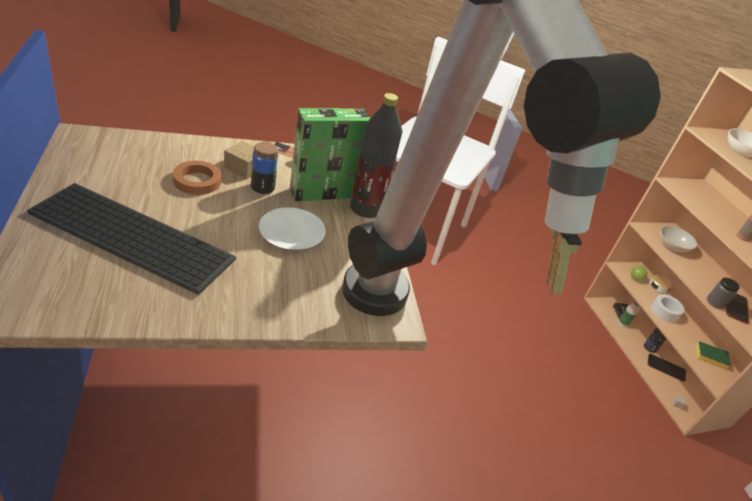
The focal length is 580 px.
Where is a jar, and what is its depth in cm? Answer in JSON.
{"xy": [264, 167], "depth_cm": 140.0}
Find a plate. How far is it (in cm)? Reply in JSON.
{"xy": [292, 228], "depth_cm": 137.0}
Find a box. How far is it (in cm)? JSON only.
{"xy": [239, 159], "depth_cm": 146.7}
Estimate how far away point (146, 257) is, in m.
1.195
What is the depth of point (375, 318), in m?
1.205
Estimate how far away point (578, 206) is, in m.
0.749
